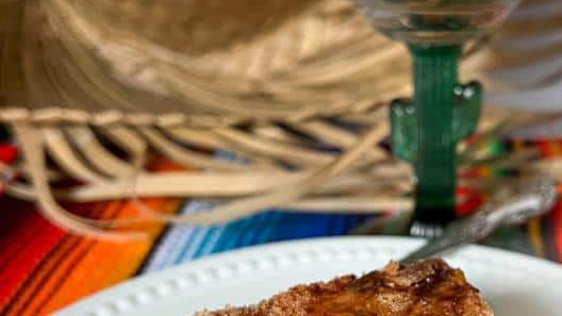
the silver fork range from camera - 43.8 centimetres.
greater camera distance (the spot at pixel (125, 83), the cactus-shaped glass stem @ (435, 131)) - The spot at pixel (125, 83).
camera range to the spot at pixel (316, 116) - 55.0 centimetres.
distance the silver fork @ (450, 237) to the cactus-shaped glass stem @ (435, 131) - 4.5 centimetres.
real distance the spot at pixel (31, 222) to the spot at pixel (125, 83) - 10.4 centimetres.
